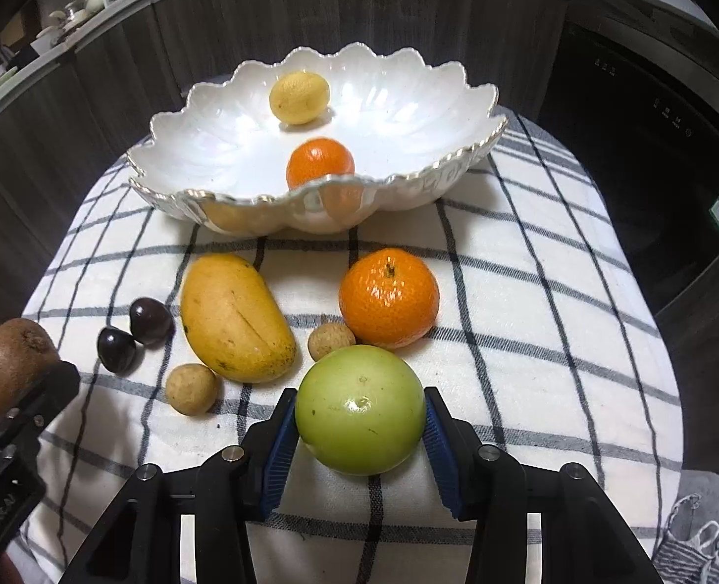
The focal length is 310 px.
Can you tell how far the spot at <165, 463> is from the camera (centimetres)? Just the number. 11.4
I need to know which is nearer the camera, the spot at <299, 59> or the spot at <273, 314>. spot at <273, 314>
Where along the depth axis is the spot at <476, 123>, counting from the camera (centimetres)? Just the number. 18.7
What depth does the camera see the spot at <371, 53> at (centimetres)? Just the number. 25.7
